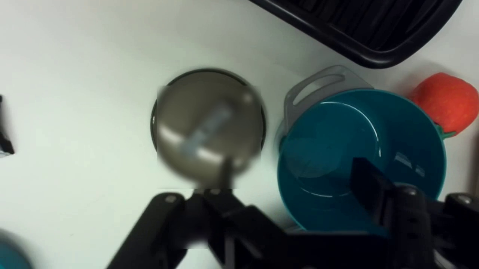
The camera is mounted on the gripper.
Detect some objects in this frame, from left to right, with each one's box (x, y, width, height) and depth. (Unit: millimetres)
- black object: [0, 96, 14, 62]; 275 mm
- metal pot lid: [151, 69, 114, 117]; 266 mm
- black object: [250, 0, 212, 68]; 248 mm
- teal bowl: [278, 89, 168, 145]; 240 mm
- red tomato: [409, 73, 70, 62]; 213 mm

